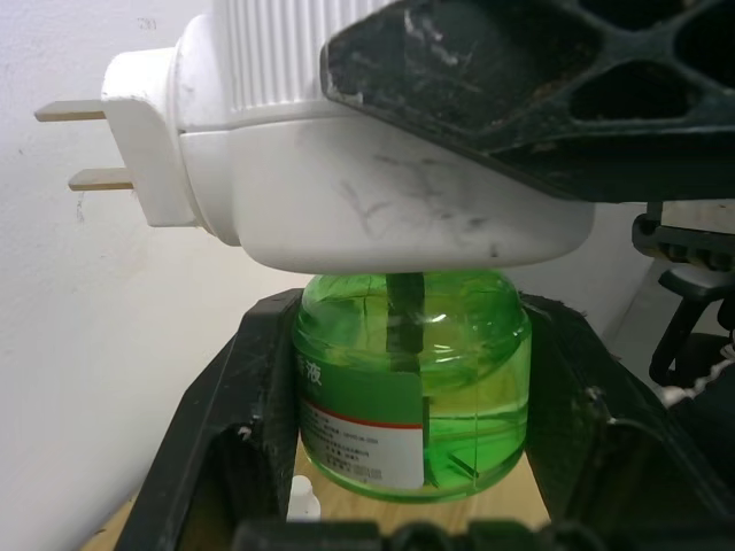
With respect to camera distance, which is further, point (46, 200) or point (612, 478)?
point (46, 200)

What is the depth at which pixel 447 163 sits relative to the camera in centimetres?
5.5

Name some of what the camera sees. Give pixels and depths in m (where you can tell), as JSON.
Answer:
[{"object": "small white cap", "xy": [301, 494]}, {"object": "green liquid bottle", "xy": [412, 392], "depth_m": 0.064}]

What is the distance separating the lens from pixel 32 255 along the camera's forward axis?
0.620 ft

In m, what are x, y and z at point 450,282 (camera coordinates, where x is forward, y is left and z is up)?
(0.068, -0.012, -0.002)

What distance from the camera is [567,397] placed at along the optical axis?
0.209ft

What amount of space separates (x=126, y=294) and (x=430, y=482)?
0.22m

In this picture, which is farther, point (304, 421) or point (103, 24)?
point (103, 24)

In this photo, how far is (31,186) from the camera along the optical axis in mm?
183

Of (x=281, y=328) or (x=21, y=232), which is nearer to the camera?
(x=281, y=328)

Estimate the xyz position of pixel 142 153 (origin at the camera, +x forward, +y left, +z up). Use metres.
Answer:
(0.063, 0.031, 0.016)

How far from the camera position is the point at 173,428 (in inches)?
2.37

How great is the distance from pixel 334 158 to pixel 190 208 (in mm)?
24

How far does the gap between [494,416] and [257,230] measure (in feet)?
0.14

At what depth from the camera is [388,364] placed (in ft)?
0.21

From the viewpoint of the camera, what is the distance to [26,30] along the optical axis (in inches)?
6.68

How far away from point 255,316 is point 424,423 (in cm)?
3.3

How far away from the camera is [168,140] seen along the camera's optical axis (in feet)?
0.20
